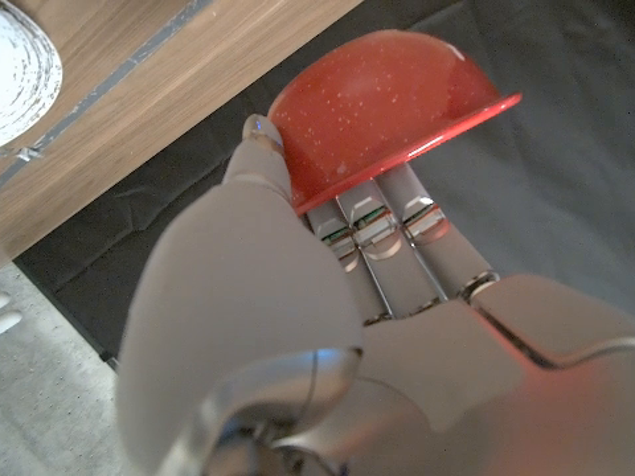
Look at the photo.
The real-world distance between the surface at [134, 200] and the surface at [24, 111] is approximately 435 millimetres.
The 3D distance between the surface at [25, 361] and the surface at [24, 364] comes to 6 millimetres.
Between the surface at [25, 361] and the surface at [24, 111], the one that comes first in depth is the surface at [24, 111].
